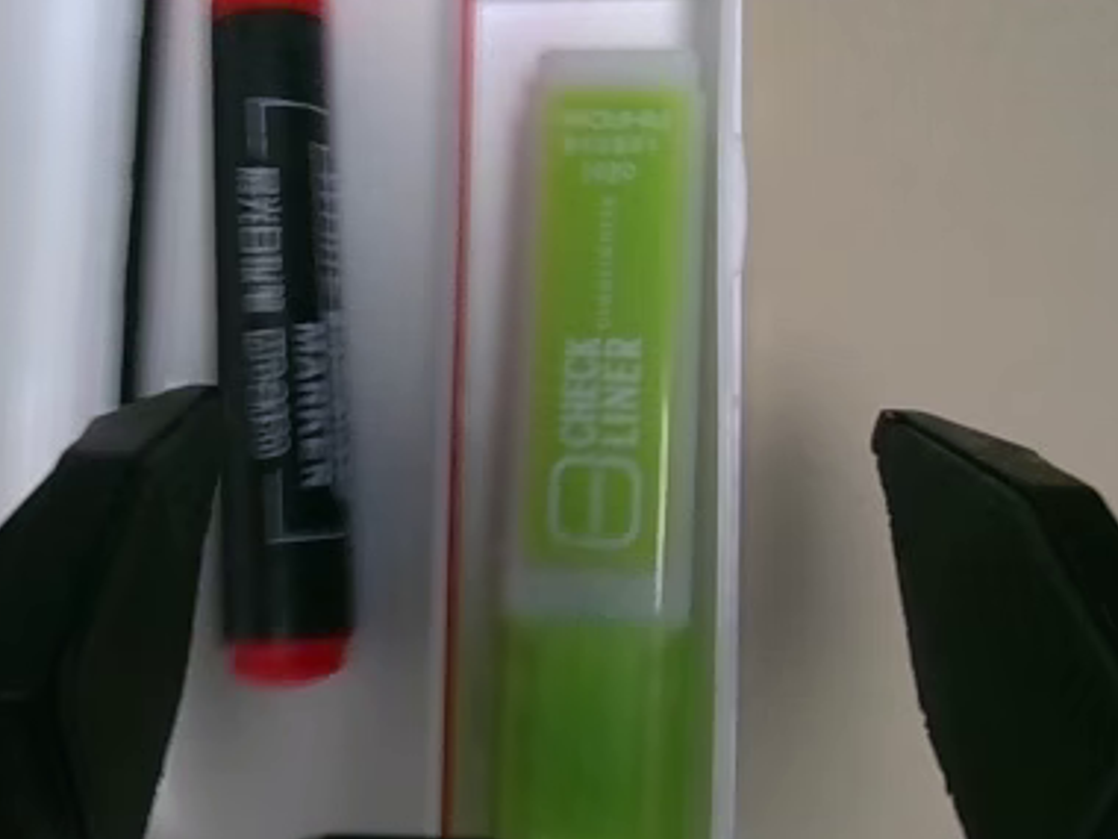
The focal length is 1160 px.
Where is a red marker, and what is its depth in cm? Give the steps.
Pixel: (278, 192)
Opposite edges: (218, 252), (335, 250)
Apparent span = sqrt((335 - 218)^2 + (252 - 250)^2) = 117 px
Physical span: about 1.6 cm
Distance = focal length * physical span / apparent span = 1160 * 1.6 / 117 = 15.9 cm
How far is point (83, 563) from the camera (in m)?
0.09
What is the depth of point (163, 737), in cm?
10.2
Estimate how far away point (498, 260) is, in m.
0.16
